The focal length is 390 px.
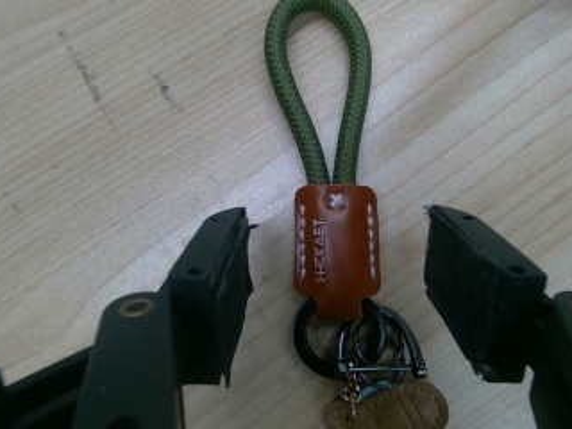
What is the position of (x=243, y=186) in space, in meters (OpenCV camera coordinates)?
(-0.014, -0.009, 0.127)

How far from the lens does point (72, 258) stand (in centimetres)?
12.9

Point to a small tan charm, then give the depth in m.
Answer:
(388, 406), 0.110 m

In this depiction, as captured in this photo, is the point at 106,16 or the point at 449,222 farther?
the point at 106,16

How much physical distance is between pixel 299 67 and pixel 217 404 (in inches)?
4.42

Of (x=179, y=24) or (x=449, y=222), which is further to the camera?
(x=179, y=24)

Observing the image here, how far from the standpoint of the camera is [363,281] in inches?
4.32

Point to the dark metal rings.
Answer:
(358, 344)

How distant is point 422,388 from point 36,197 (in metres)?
0.14

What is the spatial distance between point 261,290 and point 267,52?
3.01 inches

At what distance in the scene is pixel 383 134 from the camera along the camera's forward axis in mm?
126

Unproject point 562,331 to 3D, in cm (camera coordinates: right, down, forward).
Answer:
(4.4, 1.9, 6.0)

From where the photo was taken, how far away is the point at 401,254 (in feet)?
0.40

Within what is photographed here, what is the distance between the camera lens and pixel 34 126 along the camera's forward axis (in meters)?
0.13

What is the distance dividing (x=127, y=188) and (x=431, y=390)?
0.11m

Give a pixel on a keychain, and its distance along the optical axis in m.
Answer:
(335, 242), 0.111 m

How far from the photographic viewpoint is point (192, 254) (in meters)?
0.08

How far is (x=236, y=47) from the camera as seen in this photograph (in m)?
0.13

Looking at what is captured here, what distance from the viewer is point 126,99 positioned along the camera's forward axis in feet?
0.43

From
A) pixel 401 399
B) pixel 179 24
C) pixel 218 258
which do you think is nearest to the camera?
pixel 218 258
